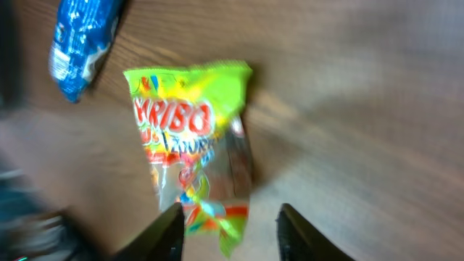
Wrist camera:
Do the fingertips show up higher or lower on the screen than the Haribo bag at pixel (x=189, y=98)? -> lower
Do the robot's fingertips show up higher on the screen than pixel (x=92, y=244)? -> yes
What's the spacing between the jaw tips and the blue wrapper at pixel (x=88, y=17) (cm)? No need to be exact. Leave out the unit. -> 23
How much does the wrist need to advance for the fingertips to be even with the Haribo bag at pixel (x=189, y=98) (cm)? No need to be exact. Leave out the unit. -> 10
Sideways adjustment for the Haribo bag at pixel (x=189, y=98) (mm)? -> left by 32
